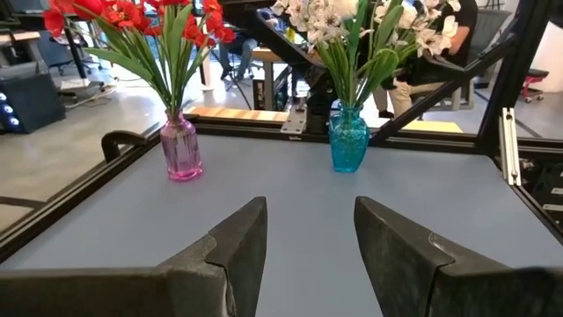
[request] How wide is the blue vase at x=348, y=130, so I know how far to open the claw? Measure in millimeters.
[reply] Close to 67 millimeters.
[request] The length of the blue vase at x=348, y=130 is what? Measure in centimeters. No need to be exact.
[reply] 12 centimeters end to end.
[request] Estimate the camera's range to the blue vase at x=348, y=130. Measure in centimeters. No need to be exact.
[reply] Somewhere near 50 centimeters.
